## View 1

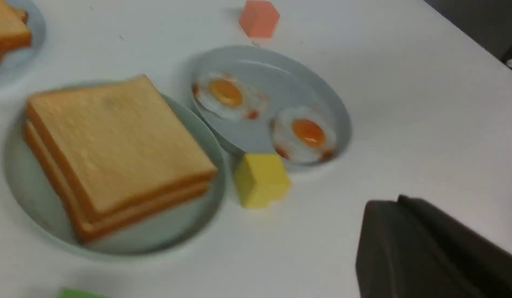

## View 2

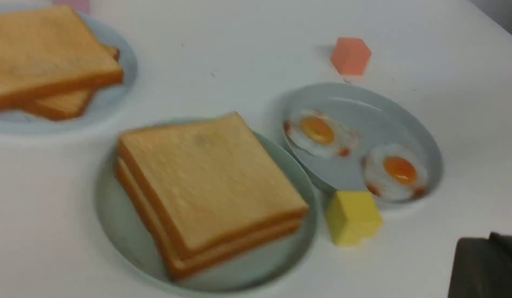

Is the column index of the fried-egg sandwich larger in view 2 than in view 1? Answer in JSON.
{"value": "yes"}
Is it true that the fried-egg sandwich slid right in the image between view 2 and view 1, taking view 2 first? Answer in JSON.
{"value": "no"}
